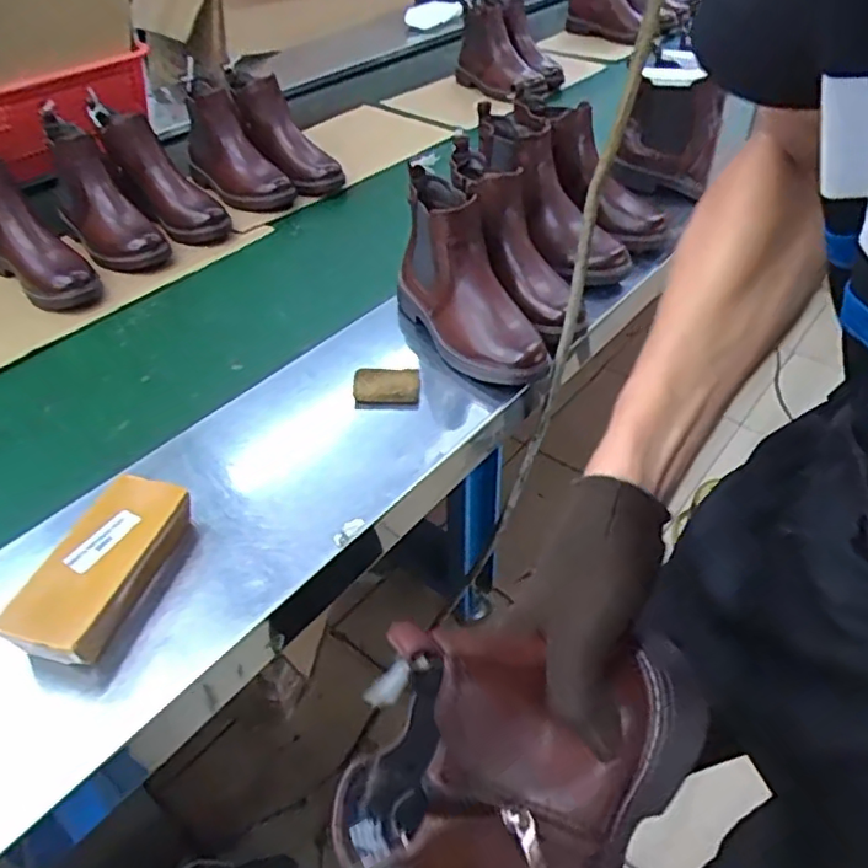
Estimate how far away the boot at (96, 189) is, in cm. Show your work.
Edge pixels: (41, 106), (159, 269)
True span ≈ 29.3 cm
Span in pixels = √((159 - 41)² + (269 - 106)²) = 201 px
Focal length ≈ 690 px
Depth = focal length · true span / span in pixels = 690 · 29.3 / 201 = 100.6 cm
